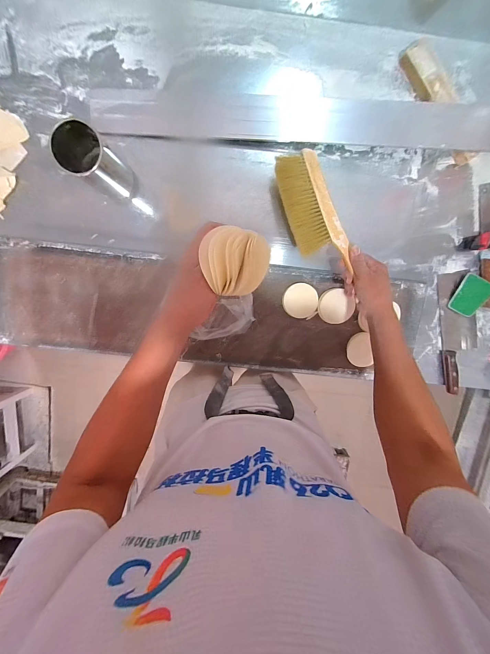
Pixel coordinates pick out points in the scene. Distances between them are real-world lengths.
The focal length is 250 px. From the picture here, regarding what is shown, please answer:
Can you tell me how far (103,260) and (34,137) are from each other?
0.32m

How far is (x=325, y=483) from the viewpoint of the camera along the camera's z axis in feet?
0.95

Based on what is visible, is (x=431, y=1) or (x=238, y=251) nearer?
(x=238, y=251)

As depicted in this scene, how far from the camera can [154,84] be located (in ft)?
1.89

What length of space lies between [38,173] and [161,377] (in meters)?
0.63

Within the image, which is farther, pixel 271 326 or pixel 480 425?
pixel 480 425

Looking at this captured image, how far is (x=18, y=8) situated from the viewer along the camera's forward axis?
21.76 inches

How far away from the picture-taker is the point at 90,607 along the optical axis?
0.17 m

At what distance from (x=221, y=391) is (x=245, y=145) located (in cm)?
57.1

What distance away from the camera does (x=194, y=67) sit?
570 millimetres

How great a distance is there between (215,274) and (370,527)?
30.2 cm

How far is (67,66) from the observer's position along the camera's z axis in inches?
22.45

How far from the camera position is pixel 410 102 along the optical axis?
1.871 ft

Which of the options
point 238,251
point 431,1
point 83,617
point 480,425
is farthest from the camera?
point 480,425

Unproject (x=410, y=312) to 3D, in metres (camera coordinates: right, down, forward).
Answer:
(0.432, -0.039, 0.651)

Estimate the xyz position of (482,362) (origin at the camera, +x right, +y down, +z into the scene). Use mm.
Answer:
(680, 101, 714)

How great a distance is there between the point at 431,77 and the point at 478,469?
2.38 m

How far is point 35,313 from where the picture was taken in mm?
631

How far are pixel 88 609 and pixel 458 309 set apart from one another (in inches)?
33.99

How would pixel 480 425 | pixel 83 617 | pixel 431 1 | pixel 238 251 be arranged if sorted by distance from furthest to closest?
pixel 480 425
pixel 431 1
pixel 238 251
pixel 83 617

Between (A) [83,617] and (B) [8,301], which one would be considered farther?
(B) [8,301]

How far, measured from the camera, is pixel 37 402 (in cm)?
153.8

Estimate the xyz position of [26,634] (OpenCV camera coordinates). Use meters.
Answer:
(-0.135, 0.190, 0.154)
